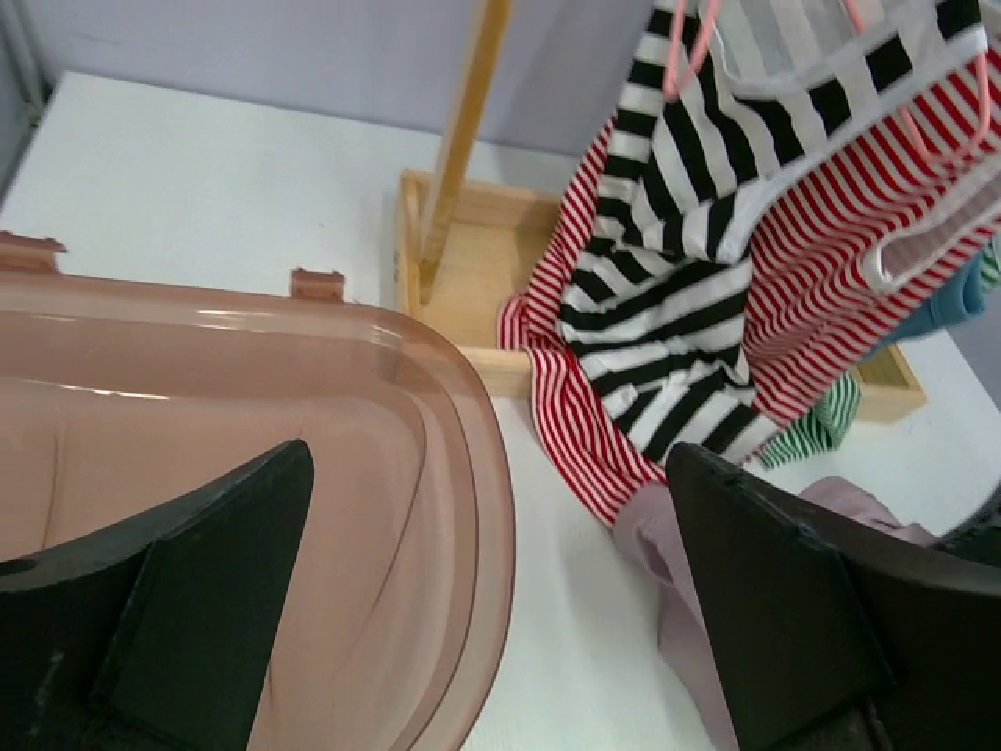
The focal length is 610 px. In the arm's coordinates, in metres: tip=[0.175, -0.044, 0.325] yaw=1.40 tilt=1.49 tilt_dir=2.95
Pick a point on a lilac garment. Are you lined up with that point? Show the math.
Lilac garment: pixel (648, 535)
Where the gripper would land if lowered straight down: (364, 682)
Gap right in the image ≈ 0.193 m
Gap up in the image ≈ 0.103 m
Image right, in the arm's axes = (cos(yaw), sin(yaw)) = (cos(1.40), sin(1.40)) = (0.170, 0.985)
Image up, in the arm's axes = (-sin(yaw), cos(yaw)) = (-0.985, 0.170)
Move = gap right * image right + gap up * image up = 0.193 * (0.170, 0.985) + 0.103 * (-0.985, 0.170) = (-0.069, 0.208) m
Goal = tip + move = (0.175, -0.044) + (-0.069, 0.208) = (0.106, 0.164) m
Distance to move = sqrt((-0.069)^2 + 0.208^2) = 0.219 m
Lined up (within 0.02 m)? 0.219 >= 0.02, so no
